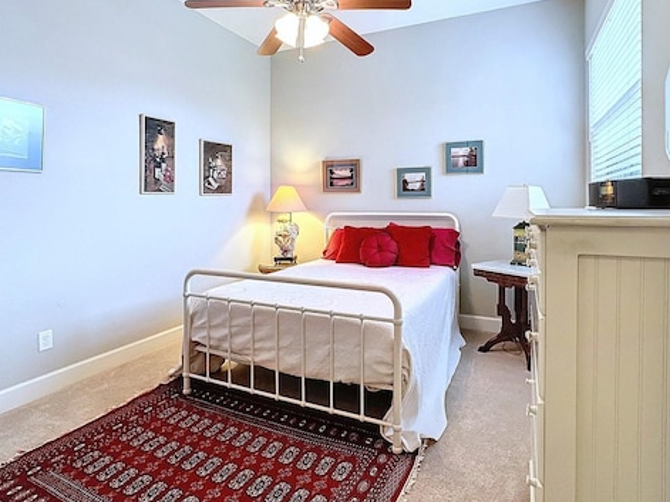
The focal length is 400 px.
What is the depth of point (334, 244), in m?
3.83
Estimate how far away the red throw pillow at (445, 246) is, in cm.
347.7
